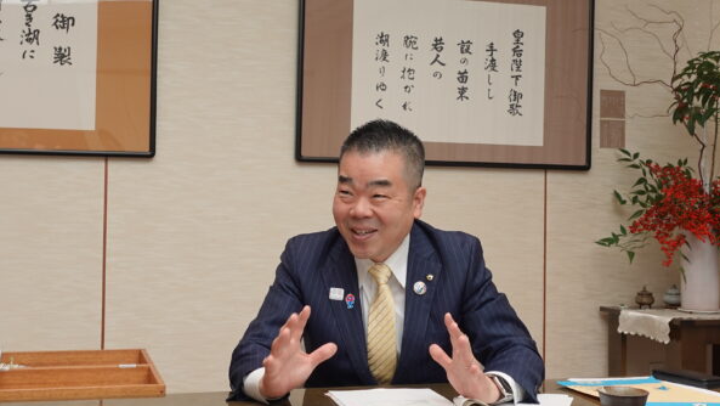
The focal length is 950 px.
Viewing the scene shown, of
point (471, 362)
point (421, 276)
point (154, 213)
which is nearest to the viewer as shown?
point (471, 362)

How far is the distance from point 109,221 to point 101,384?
3.82ft

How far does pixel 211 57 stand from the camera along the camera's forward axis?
3.63 meters

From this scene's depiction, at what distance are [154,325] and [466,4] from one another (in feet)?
5.86

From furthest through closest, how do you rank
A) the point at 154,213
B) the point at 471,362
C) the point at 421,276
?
the point at 154,213, the point at 421,276, the point at 471,362

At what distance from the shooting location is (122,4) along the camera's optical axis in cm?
351

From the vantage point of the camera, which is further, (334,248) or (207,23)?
(207,23)

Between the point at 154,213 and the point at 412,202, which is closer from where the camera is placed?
the point at 412,202

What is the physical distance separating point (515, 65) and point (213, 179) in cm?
134

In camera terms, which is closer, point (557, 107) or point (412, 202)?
point (412, 202)

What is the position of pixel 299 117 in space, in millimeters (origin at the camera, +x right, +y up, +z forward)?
(-237, 334, 3686)

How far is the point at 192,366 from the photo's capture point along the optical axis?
143 inches

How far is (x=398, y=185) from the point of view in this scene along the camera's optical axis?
2268 millimetres

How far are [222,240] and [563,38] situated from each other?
1659mm

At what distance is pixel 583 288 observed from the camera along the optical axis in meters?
4.06

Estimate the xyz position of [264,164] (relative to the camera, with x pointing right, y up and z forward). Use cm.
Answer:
(-37, 15, 369)

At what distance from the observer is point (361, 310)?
90.0 inches

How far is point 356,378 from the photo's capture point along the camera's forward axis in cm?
224

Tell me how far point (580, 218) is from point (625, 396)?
2.36 m

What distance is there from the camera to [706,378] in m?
2.17

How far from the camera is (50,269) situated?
3488 millimetres

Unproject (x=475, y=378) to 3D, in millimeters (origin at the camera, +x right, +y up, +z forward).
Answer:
(222, -337, 1836)

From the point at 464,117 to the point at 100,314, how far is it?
5.34 feet
